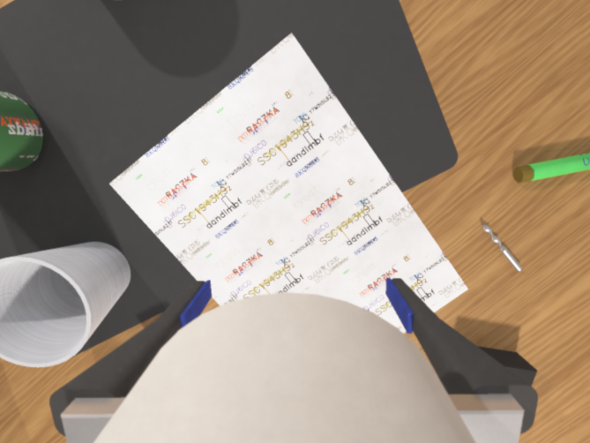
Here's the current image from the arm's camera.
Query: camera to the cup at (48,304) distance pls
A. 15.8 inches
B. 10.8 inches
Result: B
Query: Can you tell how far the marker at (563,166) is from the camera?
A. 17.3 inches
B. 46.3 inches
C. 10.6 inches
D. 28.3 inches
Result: C
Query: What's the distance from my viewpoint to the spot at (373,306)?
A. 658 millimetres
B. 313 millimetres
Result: B
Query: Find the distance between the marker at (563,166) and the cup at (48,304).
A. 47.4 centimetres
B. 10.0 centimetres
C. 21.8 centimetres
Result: A
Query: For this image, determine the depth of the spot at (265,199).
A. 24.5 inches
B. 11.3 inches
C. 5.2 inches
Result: B
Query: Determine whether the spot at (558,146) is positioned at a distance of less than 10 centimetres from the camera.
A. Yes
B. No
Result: B
